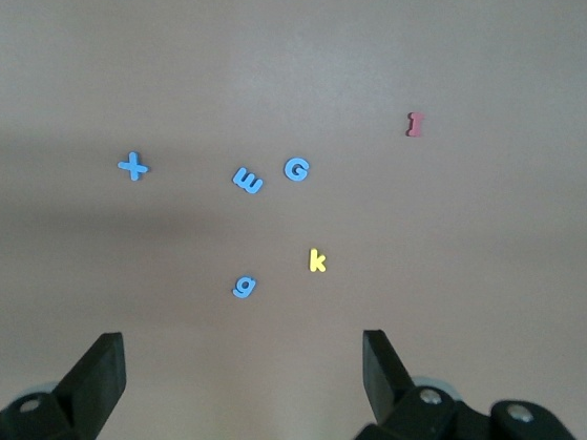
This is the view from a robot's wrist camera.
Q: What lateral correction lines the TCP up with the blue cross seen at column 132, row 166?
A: left by 17 cm
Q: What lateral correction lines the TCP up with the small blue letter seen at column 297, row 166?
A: right by 5 cm
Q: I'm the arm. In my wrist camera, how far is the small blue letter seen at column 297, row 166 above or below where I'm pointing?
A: up by 5 cm
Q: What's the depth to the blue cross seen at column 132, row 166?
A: approx. 53 cm
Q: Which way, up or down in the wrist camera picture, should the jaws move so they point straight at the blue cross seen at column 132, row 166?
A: up
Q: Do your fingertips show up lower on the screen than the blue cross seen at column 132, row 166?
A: yes
